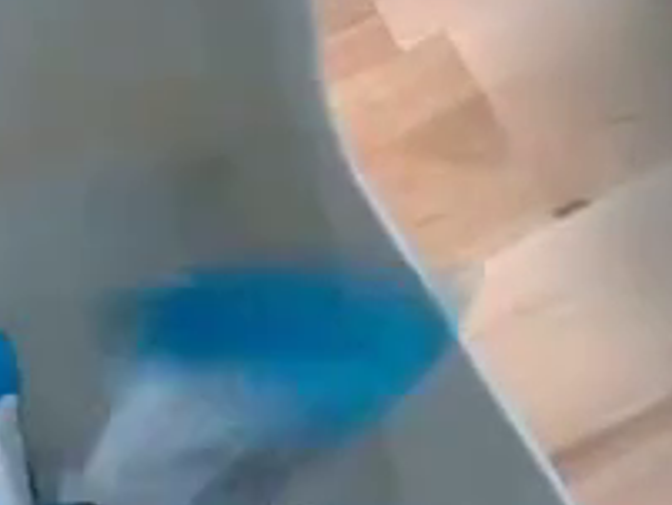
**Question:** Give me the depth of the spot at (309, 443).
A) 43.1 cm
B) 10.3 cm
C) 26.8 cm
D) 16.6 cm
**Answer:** D

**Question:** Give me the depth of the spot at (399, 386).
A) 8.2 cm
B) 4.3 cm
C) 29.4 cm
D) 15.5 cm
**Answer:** D

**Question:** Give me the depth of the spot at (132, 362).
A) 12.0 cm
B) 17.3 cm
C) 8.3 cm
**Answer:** B

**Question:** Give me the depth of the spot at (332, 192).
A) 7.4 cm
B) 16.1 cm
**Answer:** B

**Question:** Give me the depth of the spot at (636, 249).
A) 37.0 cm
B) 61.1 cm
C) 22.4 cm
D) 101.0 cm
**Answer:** C

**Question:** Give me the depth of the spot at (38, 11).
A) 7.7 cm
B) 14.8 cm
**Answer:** B

